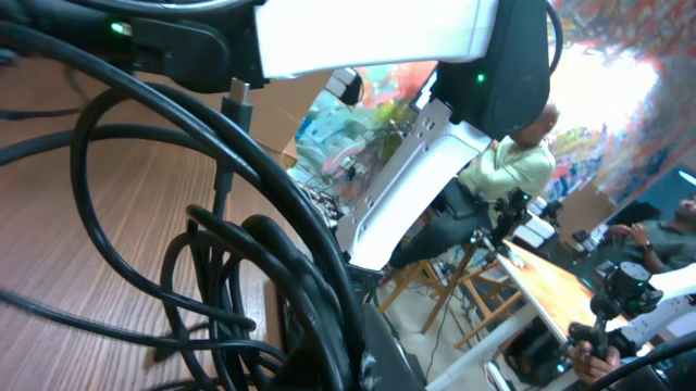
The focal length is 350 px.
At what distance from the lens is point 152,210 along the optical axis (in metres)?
0.498

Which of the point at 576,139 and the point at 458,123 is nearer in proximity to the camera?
the point at 458,123

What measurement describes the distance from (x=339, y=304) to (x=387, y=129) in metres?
2.629

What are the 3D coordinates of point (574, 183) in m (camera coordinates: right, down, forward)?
(2.248, -0.136, 3.481)

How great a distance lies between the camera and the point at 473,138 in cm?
33.7

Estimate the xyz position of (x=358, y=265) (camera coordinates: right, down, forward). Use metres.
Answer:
(0.011, 0.077, 0.397)

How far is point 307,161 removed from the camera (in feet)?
8.909

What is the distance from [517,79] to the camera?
29.1 centimetres

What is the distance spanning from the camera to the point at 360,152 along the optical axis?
273.5cm

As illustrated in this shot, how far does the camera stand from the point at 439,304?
2253 millimetres

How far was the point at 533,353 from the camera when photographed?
7.586 feet

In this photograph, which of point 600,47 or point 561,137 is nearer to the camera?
point 600,47

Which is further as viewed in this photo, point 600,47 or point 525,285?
point 600,47

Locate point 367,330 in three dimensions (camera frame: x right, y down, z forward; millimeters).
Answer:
(4, 29, 76)

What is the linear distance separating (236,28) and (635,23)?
3.455m

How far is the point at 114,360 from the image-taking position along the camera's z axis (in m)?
0.328

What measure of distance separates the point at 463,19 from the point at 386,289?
86.36 inches

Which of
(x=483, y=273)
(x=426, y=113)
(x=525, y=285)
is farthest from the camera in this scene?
(x=483, y=273)

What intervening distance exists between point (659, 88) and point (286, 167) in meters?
3.628

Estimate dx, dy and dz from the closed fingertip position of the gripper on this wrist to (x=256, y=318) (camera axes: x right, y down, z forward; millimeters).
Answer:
(-122, 128, 370)

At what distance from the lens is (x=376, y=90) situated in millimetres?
2449

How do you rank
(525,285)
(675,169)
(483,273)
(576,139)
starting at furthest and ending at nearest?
(675,169) → (576,139) → (483,273) → (525,285)

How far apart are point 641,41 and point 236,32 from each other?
3.574m

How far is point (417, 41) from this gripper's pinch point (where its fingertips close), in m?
0.235

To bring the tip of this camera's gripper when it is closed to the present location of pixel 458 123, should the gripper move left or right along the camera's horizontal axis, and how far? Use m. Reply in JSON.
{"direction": "right", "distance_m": 0.103}

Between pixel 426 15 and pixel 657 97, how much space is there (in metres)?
3.902

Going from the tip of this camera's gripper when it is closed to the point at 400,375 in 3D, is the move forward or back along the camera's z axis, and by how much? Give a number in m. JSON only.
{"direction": "back", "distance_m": 0.036}
